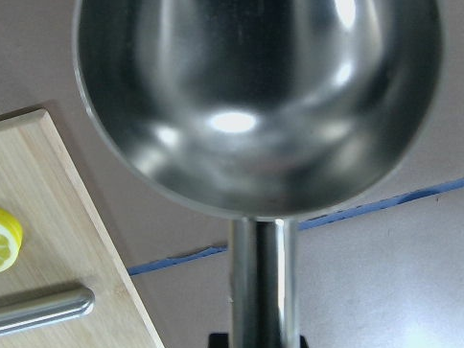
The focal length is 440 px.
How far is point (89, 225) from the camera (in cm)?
37.2
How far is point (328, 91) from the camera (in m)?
0.12
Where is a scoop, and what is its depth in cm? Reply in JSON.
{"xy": [258, 31], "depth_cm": 12.6}
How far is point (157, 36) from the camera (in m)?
0.11
